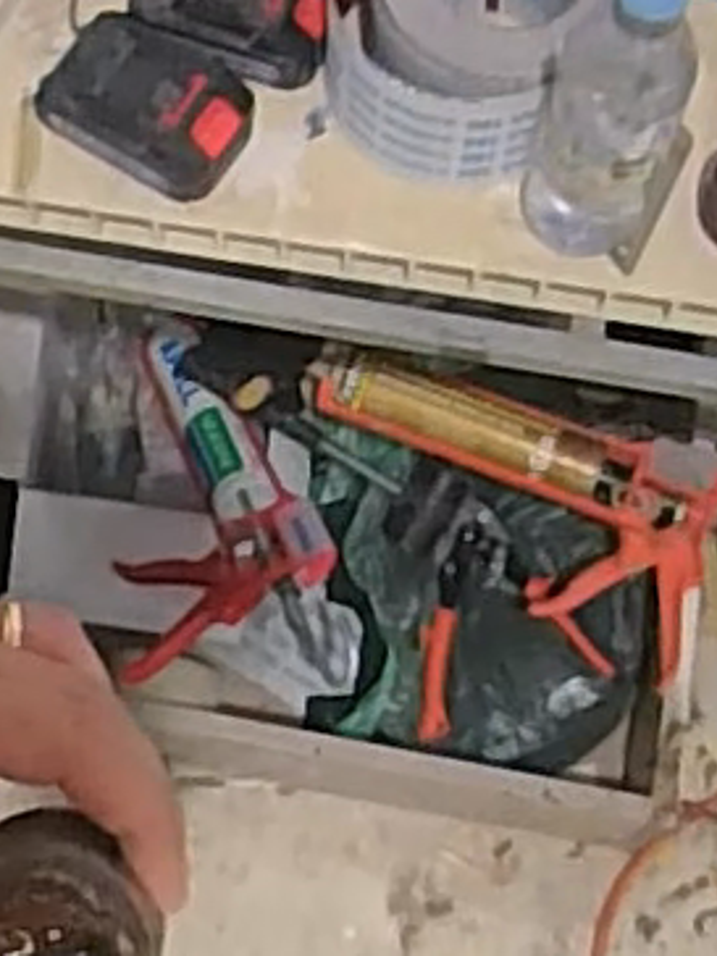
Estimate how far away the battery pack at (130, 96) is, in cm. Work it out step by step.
Edges: (64, 53), (239, 154)
Real span: about 11.7 cm
Apparent span = sqrt((239 - 64)^2 + (154 - 53)^2) = 202 px
Focal length: about 1630 px
Depth = focal length * real span / apparent span = 1630 * 11.7 / 202 = 94.4 cm
